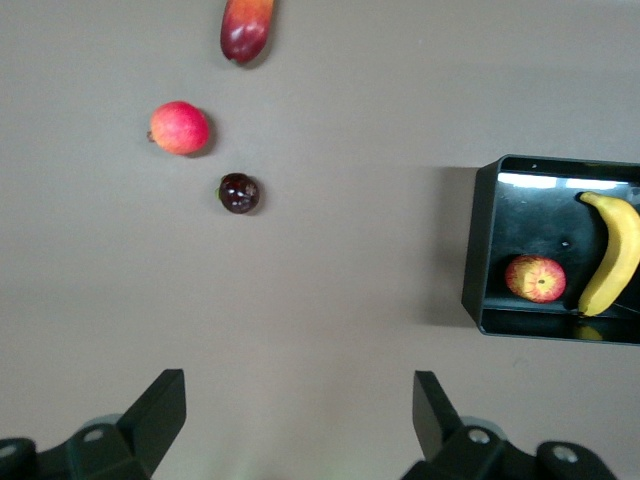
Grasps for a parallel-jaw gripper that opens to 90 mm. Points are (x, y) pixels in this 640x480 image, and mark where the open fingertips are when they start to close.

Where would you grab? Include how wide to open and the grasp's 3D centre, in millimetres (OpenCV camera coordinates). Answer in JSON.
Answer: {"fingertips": [[536, 304], [542, 249]], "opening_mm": 83, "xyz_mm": [322, 50, 573]}

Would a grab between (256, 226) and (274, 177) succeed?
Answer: No

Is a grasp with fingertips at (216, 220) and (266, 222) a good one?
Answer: No

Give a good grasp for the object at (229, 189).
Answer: [[241, 167], [241, 219]]

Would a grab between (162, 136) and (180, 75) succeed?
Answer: No

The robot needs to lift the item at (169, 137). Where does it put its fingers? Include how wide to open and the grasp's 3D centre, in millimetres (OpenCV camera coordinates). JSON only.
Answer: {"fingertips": [[170, 158], [192, 99]], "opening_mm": 90, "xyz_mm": [-207, -168, 563]}

